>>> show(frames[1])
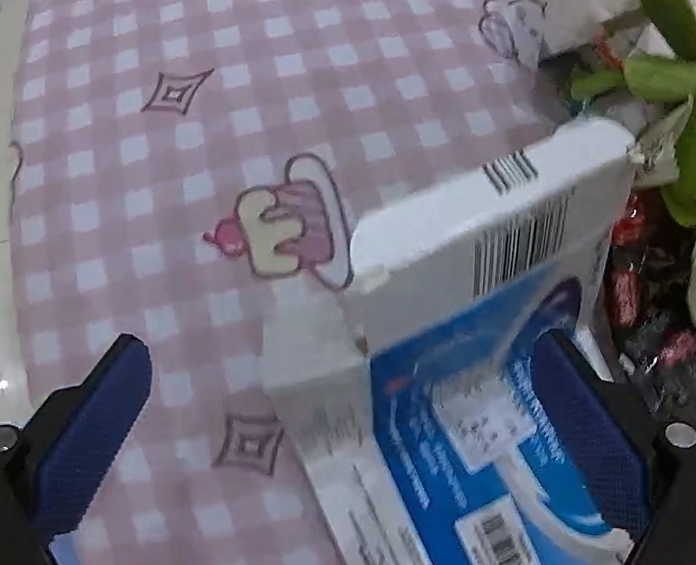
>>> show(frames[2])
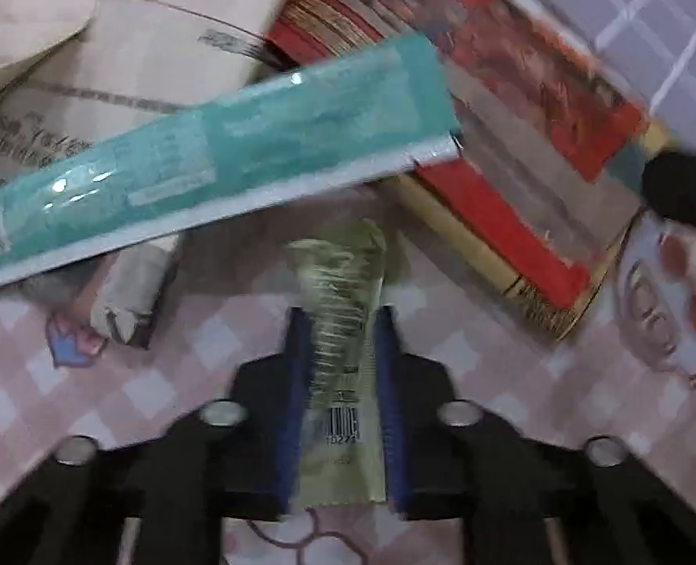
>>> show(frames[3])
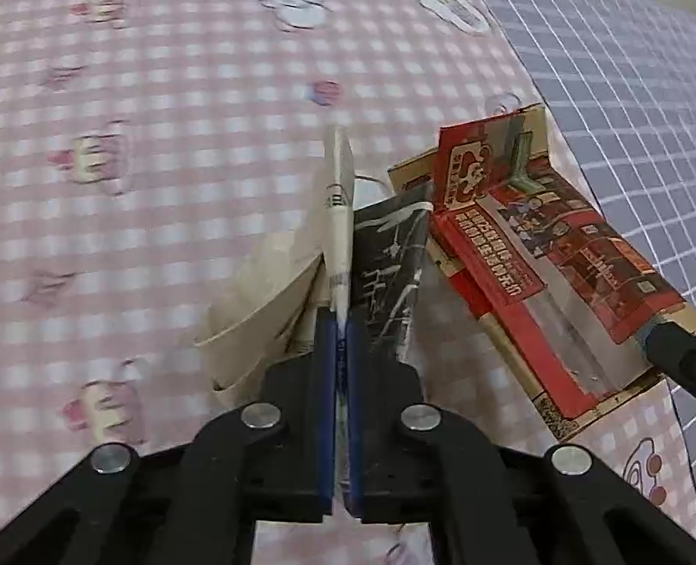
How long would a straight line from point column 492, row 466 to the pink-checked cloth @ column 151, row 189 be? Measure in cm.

about 25.0cm

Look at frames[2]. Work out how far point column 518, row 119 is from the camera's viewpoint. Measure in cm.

about 13.6cm

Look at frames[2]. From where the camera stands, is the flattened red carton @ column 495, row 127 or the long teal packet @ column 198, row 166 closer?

the long teal packet

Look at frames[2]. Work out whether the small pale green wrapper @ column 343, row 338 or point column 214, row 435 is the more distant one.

the small pale green wrapper @ column 343, row 338

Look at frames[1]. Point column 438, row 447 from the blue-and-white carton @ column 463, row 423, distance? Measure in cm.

about 1.2cm

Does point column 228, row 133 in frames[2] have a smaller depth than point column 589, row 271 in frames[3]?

yes

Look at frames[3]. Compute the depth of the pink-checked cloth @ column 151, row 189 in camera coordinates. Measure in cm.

about 26.5cm

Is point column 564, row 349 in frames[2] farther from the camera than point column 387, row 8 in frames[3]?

no

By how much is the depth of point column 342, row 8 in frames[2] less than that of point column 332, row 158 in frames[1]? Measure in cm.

4.4cm

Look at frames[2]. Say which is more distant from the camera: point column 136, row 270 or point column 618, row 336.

point column 618, row 336

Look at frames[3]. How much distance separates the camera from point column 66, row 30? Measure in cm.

about 28.2cm

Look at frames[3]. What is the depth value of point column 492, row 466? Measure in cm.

about 7.6cm

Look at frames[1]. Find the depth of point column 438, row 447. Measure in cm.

about 16.1cm

